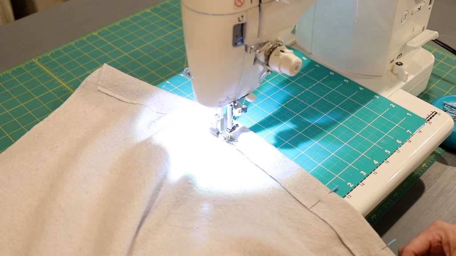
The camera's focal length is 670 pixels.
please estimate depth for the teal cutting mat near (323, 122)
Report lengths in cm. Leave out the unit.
86.2
